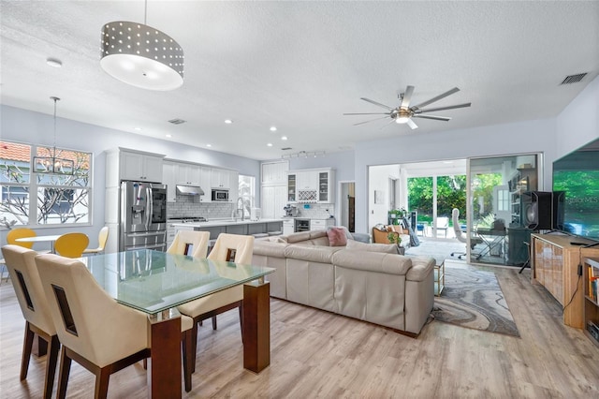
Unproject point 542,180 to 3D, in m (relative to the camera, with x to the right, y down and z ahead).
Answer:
(4.57, -0.36, 5.20)

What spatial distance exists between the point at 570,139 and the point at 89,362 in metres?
6.42

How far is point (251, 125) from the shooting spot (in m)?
5.65

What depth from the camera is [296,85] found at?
3756 millimetres

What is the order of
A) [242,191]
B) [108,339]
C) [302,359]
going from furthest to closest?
[242,191] > [302,359] > [108,339]

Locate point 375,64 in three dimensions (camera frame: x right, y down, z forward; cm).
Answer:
(88, -155, 317)

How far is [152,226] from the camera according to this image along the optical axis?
5770 millimetres

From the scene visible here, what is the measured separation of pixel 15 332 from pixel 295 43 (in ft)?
12.9

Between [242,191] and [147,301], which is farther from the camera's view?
[242,191]

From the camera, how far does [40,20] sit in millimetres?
2449

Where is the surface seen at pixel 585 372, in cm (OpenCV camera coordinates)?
(214, 129, 206)

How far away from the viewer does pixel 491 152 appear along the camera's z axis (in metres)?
5.61

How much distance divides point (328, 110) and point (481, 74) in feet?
7.17

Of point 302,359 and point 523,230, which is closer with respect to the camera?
point 302,359

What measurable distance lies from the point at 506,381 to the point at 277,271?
248 centimetres

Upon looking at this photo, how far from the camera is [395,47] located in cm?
284

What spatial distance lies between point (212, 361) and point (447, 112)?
5.08 meters

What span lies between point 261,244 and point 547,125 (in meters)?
5.66

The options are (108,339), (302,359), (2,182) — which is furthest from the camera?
(2,182)

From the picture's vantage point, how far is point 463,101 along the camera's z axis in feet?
14.1

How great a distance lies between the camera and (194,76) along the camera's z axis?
3.49 metres

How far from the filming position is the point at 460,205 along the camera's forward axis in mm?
9969

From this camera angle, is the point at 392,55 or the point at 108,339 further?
the point at 392,55
